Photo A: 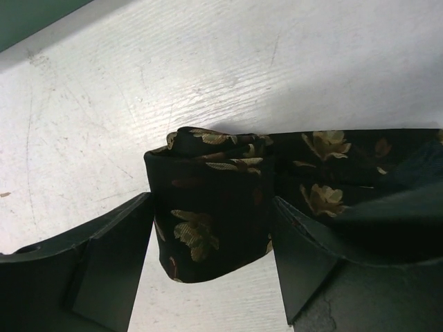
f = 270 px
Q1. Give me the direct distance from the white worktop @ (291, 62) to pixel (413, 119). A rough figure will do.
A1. ~9 cm

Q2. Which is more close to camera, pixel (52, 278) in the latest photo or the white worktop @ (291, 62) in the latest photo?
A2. pixel (52, 278) in the latest photo

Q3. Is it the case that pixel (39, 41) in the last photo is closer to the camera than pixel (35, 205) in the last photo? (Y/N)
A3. Y

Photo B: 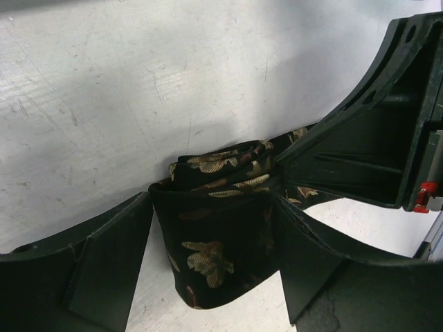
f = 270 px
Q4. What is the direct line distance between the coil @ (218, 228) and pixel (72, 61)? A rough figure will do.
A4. ~11 cm

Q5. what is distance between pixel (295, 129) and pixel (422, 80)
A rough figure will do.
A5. ~12 cm

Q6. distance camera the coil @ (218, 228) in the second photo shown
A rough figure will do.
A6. ~13 cm

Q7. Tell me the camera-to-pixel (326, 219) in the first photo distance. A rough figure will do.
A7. ~18 cm

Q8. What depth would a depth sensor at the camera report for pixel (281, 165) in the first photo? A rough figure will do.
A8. ~19 cm

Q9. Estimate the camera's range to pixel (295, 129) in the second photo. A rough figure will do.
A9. ~24 cm

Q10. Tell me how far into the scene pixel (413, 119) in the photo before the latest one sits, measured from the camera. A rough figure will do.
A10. ~17 cm

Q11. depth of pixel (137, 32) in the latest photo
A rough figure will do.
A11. ~15 cm

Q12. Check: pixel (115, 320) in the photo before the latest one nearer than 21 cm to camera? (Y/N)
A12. Y

